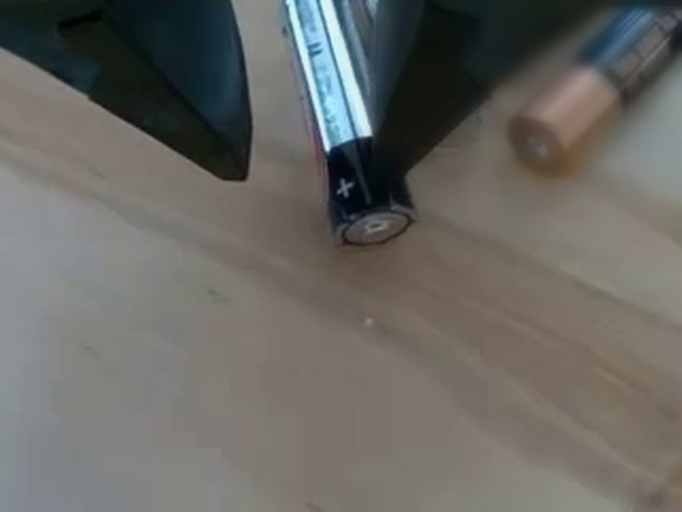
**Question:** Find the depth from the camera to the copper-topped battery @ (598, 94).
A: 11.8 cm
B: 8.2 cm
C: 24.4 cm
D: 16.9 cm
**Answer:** A: 11.8 cm

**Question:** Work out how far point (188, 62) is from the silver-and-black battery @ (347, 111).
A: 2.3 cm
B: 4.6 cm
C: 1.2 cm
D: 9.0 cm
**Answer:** B: 4.6 cm

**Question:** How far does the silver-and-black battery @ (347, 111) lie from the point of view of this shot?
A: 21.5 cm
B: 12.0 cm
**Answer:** B: 12.0 cm

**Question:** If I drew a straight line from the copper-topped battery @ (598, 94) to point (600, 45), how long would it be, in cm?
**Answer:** 1.0 cm

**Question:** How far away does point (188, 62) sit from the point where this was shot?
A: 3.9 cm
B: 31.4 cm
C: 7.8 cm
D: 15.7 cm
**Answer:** C: 7.8 cm

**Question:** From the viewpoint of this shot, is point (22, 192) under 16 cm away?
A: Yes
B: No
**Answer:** A: Yes

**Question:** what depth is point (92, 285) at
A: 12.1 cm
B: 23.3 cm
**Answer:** A: 12.1 cm

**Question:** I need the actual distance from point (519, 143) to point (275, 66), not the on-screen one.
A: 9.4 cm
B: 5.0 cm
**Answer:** B: 5.0 cm

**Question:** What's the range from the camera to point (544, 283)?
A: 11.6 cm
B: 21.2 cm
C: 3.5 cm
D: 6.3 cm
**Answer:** A: 11.6 cm

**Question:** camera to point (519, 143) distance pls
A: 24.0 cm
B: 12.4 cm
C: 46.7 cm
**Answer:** B: 12.4 cm

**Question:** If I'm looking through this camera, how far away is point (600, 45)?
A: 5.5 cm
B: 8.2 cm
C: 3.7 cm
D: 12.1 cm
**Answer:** D: 12.1 cm

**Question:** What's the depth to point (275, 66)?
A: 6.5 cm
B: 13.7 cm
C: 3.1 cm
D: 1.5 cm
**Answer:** B: 13.7 cm

